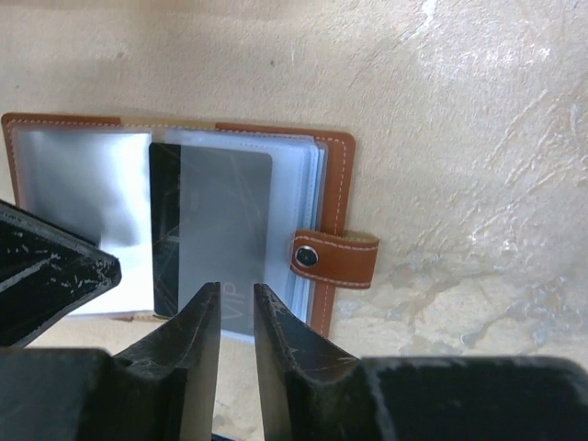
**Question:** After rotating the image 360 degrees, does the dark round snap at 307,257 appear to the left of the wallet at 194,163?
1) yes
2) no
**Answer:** 2) no

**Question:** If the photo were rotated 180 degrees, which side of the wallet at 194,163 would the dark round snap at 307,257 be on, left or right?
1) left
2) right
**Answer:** 1) left

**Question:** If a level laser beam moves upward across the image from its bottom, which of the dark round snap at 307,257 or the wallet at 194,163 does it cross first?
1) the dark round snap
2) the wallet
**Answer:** 1) the dark round snap

